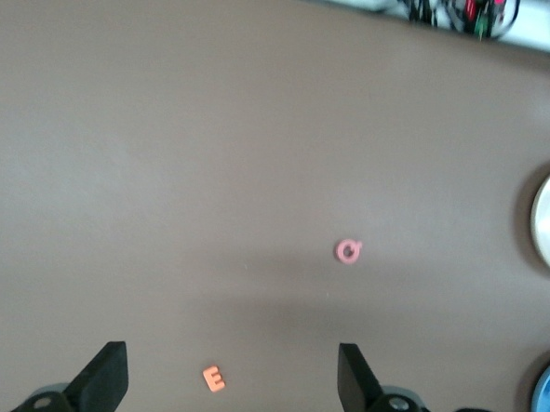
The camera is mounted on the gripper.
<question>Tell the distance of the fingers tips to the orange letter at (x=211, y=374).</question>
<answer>Close to 36.5 centimeters.</answer>
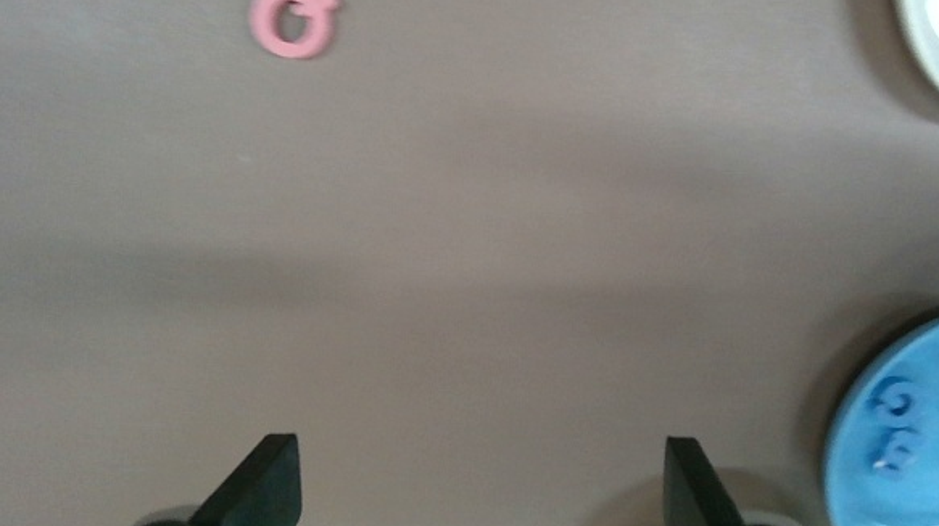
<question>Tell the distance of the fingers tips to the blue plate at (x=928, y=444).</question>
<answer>Close to 38.3 centimeters.</answer>
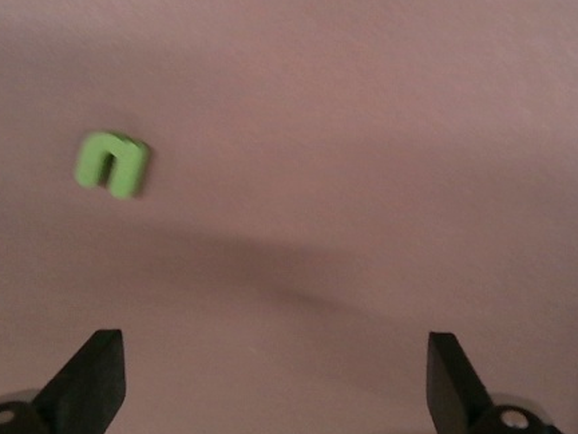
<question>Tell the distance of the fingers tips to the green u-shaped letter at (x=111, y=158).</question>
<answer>Close to 10.8 centimeters.</answer>
